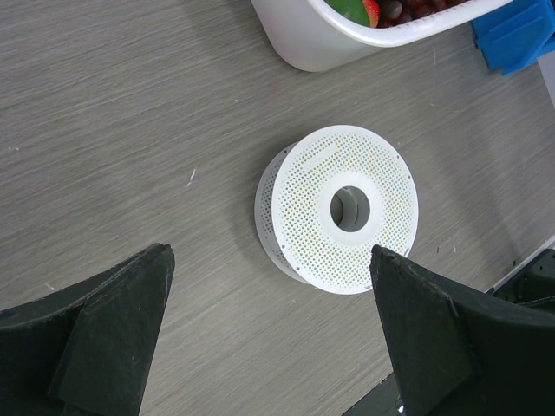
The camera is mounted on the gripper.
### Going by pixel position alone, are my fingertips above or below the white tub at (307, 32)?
Below

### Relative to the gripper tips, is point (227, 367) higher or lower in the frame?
Lower

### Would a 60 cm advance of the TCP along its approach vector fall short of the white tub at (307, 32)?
Nope

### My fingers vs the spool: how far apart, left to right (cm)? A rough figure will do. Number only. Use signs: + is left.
-10

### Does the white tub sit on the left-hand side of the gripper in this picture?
Nope

